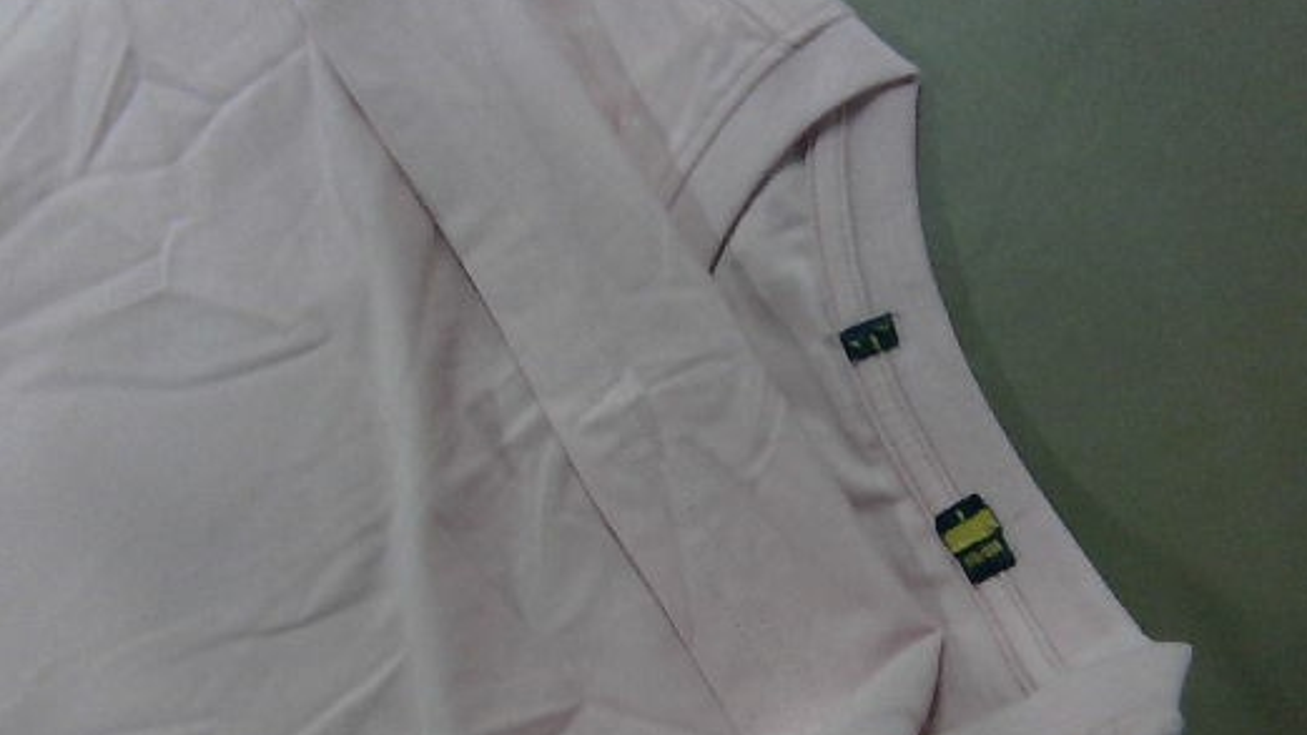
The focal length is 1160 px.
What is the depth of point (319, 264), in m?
0.298
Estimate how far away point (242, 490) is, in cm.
30.3
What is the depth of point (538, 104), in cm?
28.1
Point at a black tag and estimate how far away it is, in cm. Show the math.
Location: (972, 533)
Endpoints: (953, 504), (997, 572)
Apparent size = sqrt((997 - 953)**2 + (572 - 504)**2) = 81 px
Actual size ~ 1.8 cm
Depth = focal length * actual size / apparent size = 1160 * 1.8 / 81 = 25.8 cm
